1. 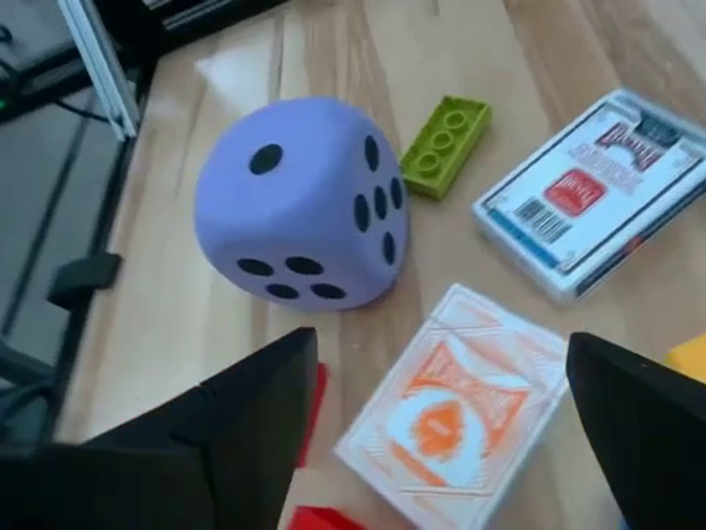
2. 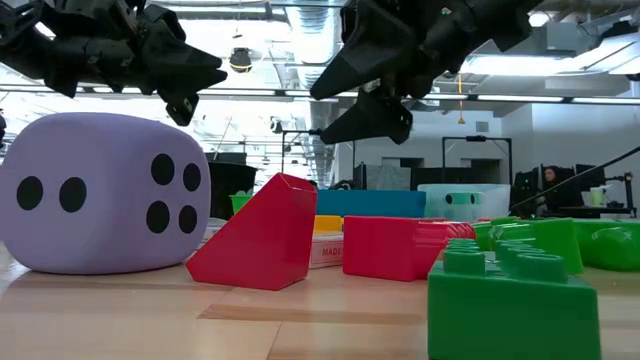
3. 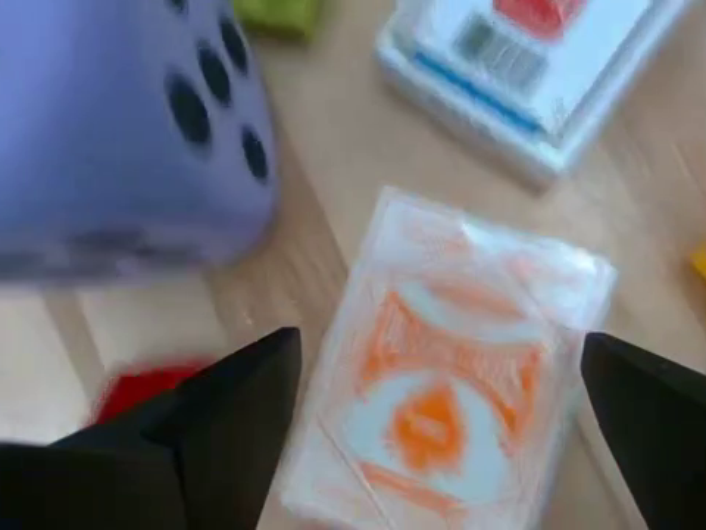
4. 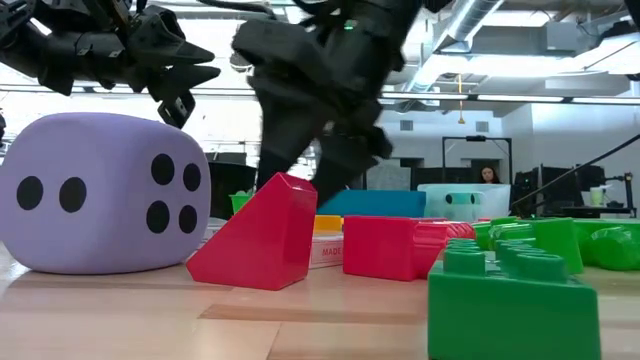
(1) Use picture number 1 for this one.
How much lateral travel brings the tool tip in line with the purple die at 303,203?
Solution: Close to 5.0 centimeters left.
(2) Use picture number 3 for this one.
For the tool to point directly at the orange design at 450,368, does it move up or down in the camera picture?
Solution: Nudge it down.
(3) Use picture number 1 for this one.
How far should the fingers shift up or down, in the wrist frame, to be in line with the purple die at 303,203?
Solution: Roughly 1.1 centimeters up.
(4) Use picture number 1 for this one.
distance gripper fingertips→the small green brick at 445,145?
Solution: Close to 19.1 centimeters.
